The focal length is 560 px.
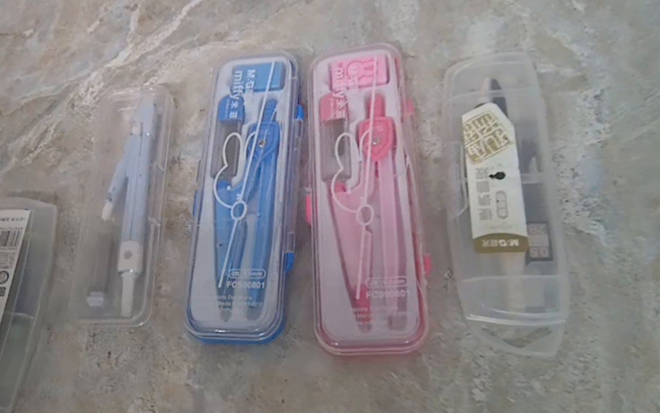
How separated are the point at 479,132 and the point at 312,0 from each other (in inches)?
5.27

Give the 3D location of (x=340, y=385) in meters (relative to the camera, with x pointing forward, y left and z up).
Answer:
(0.259, -0.003, -0.078)

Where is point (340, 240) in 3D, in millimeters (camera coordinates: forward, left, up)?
(276, -3, -16)

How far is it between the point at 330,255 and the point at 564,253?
0.339ft

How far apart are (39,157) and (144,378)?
0.159m

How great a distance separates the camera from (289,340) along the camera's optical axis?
269 millimetres

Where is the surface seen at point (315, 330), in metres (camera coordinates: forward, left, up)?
(0.268, 0.009, -0.056)

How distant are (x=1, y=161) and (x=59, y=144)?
0.142ft

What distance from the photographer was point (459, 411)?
0.250m

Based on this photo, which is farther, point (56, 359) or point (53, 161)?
point (53, 161)

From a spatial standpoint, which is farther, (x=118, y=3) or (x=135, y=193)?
(x=118, y=3)

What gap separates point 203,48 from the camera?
35.1 cm

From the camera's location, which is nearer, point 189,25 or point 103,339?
point 103,339

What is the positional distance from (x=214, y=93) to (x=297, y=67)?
0.168 ft

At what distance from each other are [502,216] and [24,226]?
10.35 inches

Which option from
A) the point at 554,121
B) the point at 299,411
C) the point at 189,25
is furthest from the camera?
the point at 189,25

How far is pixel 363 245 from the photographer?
0.274 m

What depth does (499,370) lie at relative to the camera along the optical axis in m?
0.256

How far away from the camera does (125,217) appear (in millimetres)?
303

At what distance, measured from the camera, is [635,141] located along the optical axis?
0.965 feet

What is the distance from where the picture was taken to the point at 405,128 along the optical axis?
0.302 metres

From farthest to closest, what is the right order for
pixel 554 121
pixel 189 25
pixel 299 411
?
pixel 189 25 > pixel 554 121 > pixel 299 411

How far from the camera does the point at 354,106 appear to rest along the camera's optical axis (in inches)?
12.03
